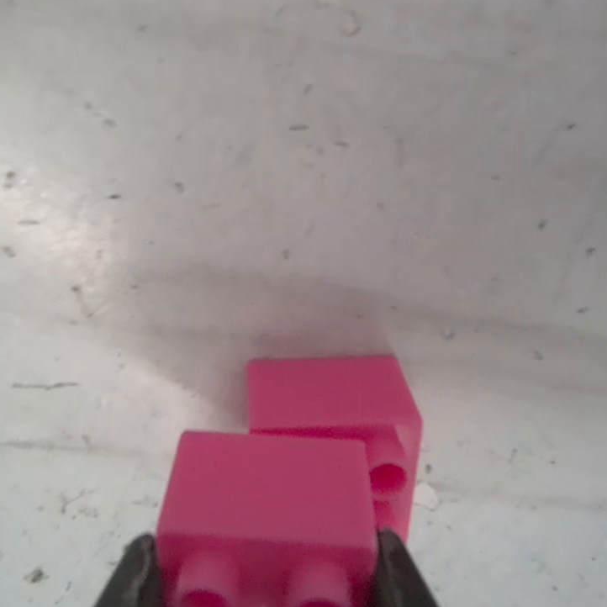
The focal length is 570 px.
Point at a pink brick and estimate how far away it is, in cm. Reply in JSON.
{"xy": [264, 534], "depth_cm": 7.5}
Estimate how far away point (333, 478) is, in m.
0.083
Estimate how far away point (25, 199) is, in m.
0.100
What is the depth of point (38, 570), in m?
0.135
